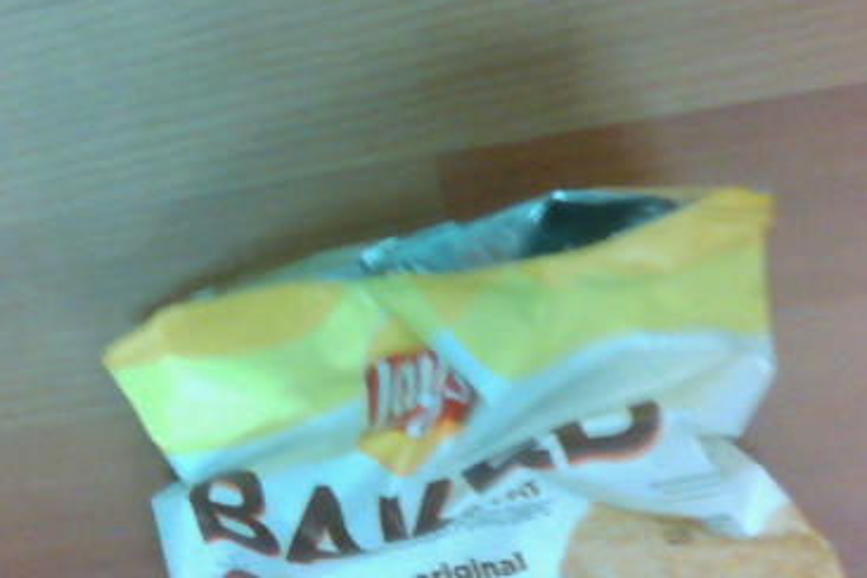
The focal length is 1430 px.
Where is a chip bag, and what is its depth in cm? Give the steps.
Location: (446, 441)
Edges: (169, 564), (745, 425)
Size in the image = √((745 - 169)² + (564 - 425)²) = 593 px
True size ≈ 10.6 cm
Depth = focal length · true size / size in the image = 1430 · 10.6 / 593 = 25.6 cm
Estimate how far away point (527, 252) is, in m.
0.25
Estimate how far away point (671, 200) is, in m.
0.24
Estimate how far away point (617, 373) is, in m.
0.24
